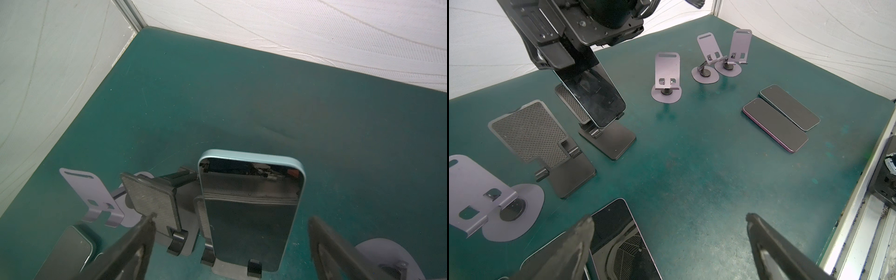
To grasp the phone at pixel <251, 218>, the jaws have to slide right.
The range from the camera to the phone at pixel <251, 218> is 13 cm.
